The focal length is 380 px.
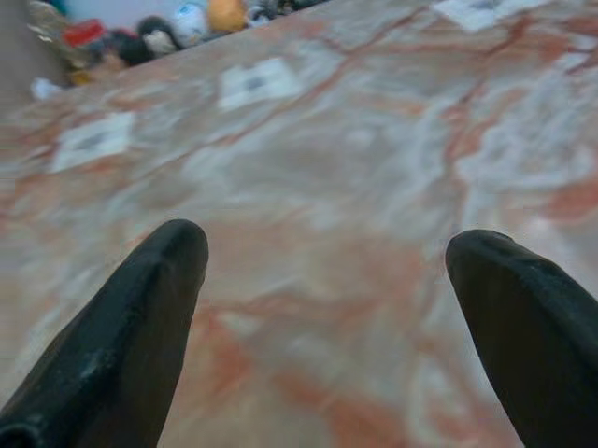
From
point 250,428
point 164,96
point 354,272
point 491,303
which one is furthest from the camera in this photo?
point 164,96

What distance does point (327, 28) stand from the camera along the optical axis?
53.9 cm

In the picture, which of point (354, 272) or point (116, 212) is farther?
point (116, 212)

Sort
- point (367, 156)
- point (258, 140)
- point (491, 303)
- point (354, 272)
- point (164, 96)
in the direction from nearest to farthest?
point (491, 303) → point (354, 272) → point (367, 156) → point (258, 140) → point (164, 96)

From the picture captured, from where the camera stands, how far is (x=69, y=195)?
1.322ft

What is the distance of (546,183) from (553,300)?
9.23 inches

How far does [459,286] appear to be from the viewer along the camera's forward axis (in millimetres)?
96

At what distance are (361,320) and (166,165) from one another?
274 mm

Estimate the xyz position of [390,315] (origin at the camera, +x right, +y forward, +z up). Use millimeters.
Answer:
(52, 222, -55)

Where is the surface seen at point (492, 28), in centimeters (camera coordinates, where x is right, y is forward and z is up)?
(21.7, 42.2, 22.0)

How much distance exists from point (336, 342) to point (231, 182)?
18.8cm

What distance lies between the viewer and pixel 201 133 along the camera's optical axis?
423 mm

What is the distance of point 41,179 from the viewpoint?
1.452ft

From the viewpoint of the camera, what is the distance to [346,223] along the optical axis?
0.914 feet

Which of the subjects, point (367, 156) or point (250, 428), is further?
point (367, 156)

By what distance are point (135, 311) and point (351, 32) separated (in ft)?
1.741

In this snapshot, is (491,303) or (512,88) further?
(512,88)

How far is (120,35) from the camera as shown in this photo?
1023 millimetres

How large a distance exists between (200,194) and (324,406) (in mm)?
220

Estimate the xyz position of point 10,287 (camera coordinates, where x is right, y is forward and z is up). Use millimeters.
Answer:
(-251, 322, -56)

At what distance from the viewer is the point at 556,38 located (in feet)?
1.235

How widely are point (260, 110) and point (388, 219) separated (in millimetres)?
226

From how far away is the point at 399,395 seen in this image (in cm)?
19.1
